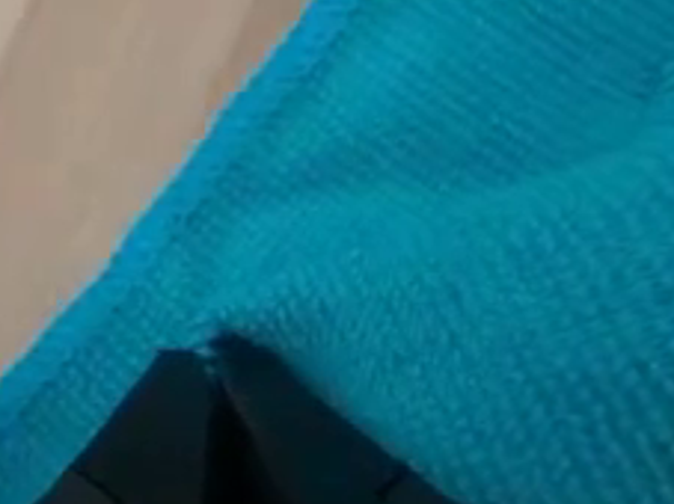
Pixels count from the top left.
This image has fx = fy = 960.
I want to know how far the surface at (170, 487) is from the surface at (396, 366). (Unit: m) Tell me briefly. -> About 0.035 metres.
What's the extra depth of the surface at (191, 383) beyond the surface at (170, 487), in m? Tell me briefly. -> The surface at (191, 383) is farther by 0.024 metres.
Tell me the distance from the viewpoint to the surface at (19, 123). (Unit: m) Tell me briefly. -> Roughly 0.110 metres from the viewpoint.
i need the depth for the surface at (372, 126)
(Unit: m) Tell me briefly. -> I'd estimate 0.115 metres.
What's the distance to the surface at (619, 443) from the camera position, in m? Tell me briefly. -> About 0.100 metres from the camera.
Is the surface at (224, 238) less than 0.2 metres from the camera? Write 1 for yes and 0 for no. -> 1
